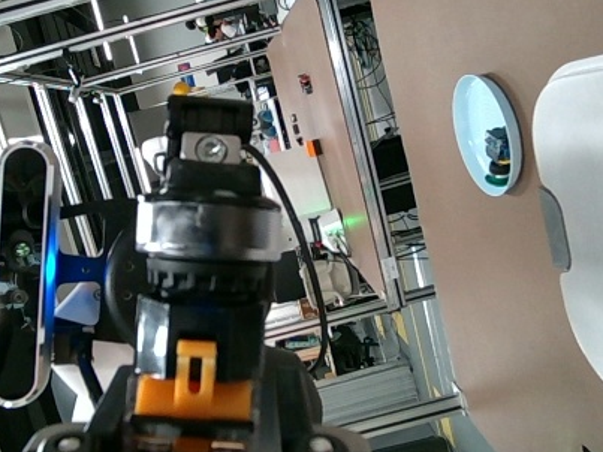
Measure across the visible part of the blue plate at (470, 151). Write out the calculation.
True size ≈ 17.6 cm
Edges: (471, 75), (504, 193)
Size in the image = √((504 - 471)² + (193 - 75)²) = 123 px
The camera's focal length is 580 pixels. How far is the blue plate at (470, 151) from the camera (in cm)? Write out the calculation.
Distance from the camera = focal length × true size / size in the image = 580 × 17.6 / 123 = 83.0 cm
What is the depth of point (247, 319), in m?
0.13
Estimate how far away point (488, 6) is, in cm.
77.6
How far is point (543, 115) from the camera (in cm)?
40.0
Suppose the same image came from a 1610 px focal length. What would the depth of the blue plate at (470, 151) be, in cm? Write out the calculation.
Distance from the camera = focal length × true size / size in the image = 1610 × 17.6 / 123 = 230.4 cm
